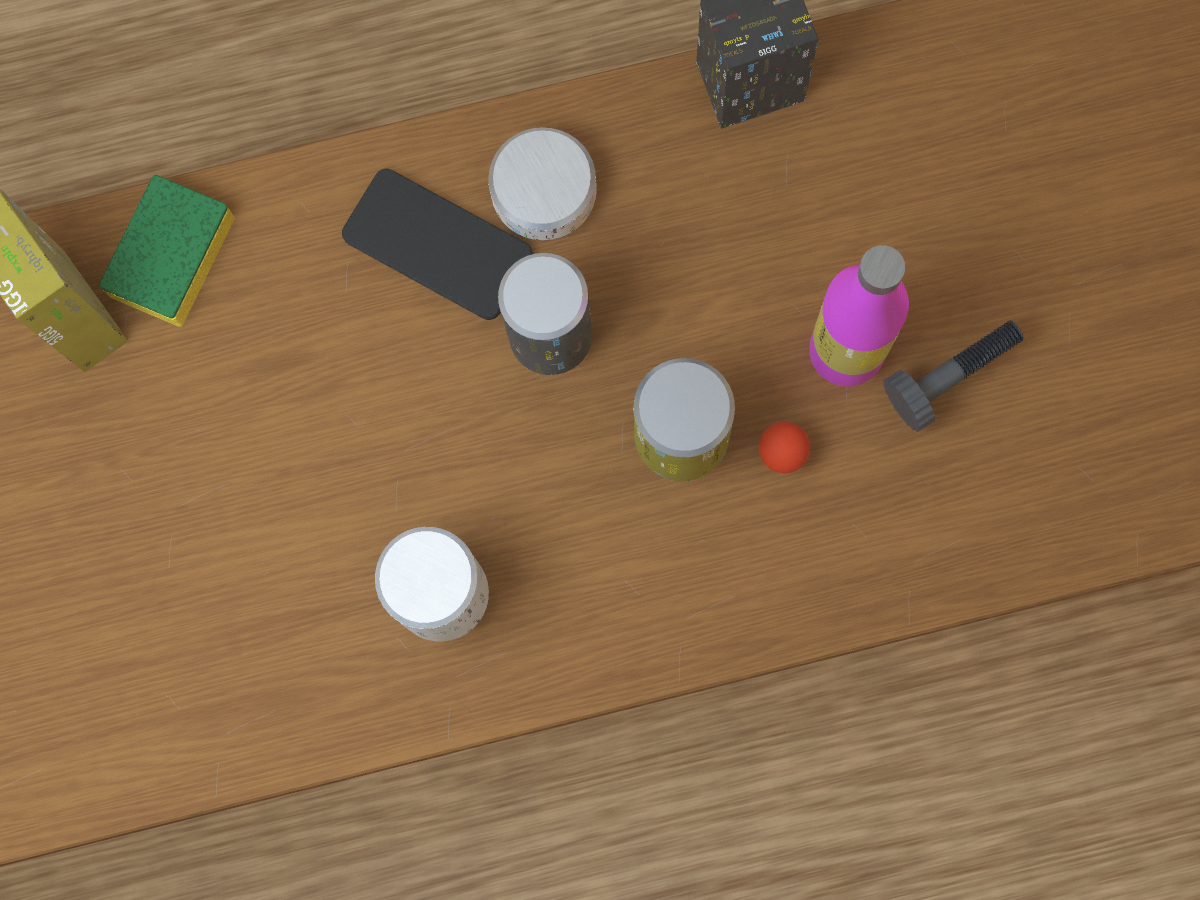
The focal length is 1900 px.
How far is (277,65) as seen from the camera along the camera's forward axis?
2370 mm

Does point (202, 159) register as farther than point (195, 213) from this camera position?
Yes

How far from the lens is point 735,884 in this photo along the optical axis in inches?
85.42

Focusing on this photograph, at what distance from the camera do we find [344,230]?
1.523m

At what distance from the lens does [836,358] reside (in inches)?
56.14

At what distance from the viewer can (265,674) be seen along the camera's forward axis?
1.466m

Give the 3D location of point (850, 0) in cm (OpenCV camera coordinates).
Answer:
(31.2, -56.0, 236.8)

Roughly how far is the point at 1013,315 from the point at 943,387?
0.095m

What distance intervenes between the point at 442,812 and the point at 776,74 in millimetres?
1065

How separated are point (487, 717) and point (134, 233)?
0.471m

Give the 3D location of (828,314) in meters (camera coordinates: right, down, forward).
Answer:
(0.164, -0.097, 1.365)

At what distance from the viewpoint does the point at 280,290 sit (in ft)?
4.998

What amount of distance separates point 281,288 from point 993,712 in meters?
1.071

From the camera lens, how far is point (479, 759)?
2.203m

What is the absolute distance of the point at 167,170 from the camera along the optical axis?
7.703 feet

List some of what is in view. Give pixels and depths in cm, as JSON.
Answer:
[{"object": "can", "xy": [546, 313], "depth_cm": 138.8}, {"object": "box", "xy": [754, 56], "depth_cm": 141.6}]

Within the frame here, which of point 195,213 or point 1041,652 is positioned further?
point 1041,652

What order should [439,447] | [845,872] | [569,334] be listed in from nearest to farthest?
1. [569,334]
2. [439,447]
3. [845,872]
